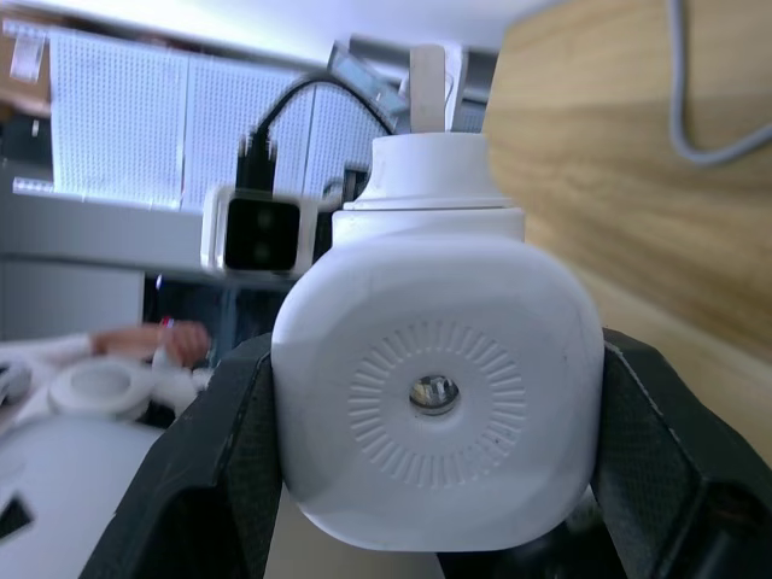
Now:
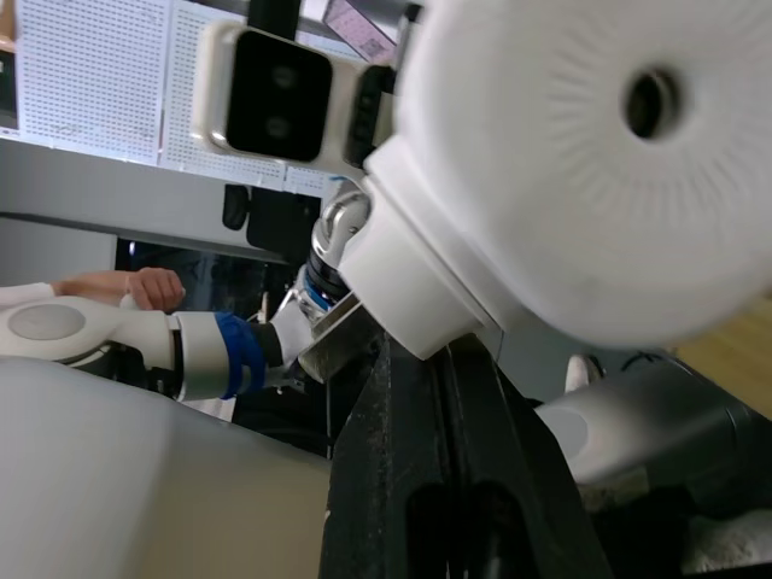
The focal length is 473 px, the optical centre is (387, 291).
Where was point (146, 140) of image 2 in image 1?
[169, 188]
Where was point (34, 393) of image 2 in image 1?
[97, 448]
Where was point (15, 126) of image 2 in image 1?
[51, 178]
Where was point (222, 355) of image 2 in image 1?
hidden
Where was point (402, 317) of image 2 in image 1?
moved
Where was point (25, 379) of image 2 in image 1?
[89, 435]
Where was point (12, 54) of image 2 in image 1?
[49, 119]
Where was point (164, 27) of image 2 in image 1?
[182, 84]
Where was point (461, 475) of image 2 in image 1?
on the gripper
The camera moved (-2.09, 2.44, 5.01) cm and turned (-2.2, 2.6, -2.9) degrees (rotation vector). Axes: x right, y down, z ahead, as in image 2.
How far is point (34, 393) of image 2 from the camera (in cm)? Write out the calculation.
Match in image 1: (97, 448)
Lens distortion: small
Without the rotation = (97, 448) rotated by (2.2, -2.6, 2.9) degrees = (63, 417)
Disparity in x = 63 - 34 = 29 px
Pixels from centre = 63 - 387 = -324 px
Depth = (focal length × move right - pixels from centre × move ahead) / disparity = (473 × (-2.09) - (-324) × 5.01) / 29 = (-988.57 - (-1623.24)) / 29 = 634.67 / 29 = 21.9 cm
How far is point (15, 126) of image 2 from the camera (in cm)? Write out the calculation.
Match in image 1: (51, 178)
Lens distortion: too large to triangulate
Depth ≈ 118.7 cm
